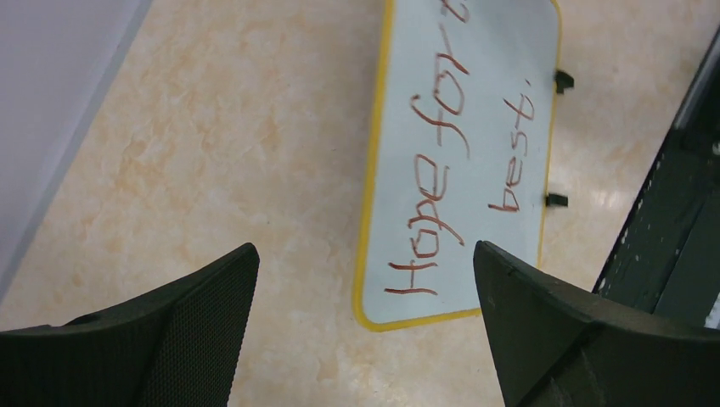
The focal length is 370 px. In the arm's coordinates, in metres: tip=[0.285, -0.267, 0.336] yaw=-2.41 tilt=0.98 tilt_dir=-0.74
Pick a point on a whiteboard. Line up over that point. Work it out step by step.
Whiteboard: at (458, 158)
Spot straight below the gripper: (388, 248)
Error right in the image ≈ 0.053 m
Error up in the image ≈ 0.073 m
Image right, in the arm's axes = (cos(yaw), sin(yaw)) = (cos(-2.41), sin(-2.41)) = (-0.744, -0.668)
Image up, in the arm's axes = (-sin(yaw), cos(yaw)) = (0.668, -0.744)
Move = error right × image right + error up × image up = 0.053 × (-0.744, -0.668) + 0.073 × (0.668, -0.744) = (0.009, -0.090) m
Target = tip + move = (0.285, -0.267) + (0.009, -0.090) = (0.294, -0.357) m
Distance to move = √(0.009² + (-0.090)²) = 0.090 m
Lined up before moving (within 0.02 m)? 0.090 ≥ 0.02, so no
